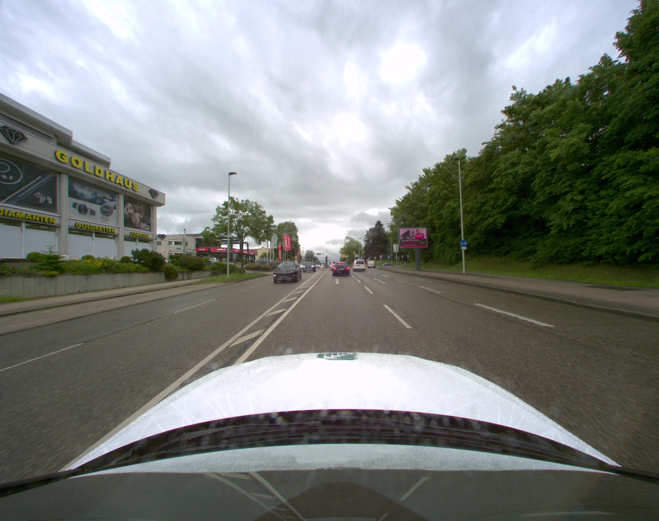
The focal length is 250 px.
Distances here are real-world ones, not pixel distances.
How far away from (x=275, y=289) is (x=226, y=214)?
14035mm

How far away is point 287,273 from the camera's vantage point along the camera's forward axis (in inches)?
750

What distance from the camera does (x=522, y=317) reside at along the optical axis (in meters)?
6.48

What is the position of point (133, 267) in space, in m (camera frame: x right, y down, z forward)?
(-16.58, 0.68, 20.34)

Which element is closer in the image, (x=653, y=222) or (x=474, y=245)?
(x=653, y=222)

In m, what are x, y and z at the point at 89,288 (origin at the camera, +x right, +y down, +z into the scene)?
(-16.19, 1.94, 16.29)

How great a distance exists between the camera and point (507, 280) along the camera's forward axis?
15.2 meters

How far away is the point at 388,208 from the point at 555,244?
41.2m

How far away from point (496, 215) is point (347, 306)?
1845 centimetres

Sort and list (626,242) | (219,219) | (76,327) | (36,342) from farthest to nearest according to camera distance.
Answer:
(219,219), (626,242), (76,327), (36,342)

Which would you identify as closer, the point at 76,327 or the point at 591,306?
the point at 76,327

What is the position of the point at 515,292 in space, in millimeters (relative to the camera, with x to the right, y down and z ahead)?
(8092, 1488, 10975)

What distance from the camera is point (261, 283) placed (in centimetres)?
1904

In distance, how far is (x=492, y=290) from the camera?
1226 centimetres

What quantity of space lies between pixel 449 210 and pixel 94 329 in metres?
30.6

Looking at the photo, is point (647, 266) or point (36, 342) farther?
point (647, 266)

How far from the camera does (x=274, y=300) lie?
10006 millimetres

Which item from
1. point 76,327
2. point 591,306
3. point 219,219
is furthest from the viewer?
point 219,219

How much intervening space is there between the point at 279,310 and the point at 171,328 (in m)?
2.83

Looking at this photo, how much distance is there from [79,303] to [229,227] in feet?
49.5

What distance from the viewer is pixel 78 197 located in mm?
21308

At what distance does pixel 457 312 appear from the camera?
725 centimetres

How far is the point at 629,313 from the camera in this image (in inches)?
259
